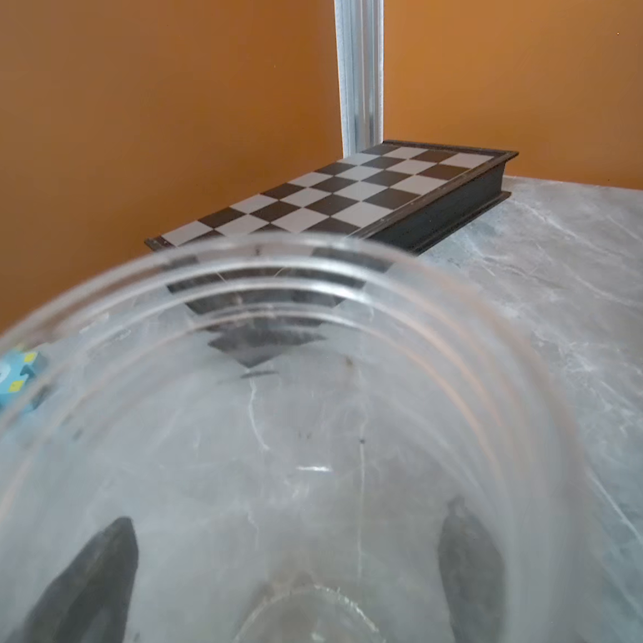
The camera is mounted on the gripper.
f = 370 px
### L/R offset to the chessboard at (343, 196) from the tips, in centimeters?
4.7 cm to the right

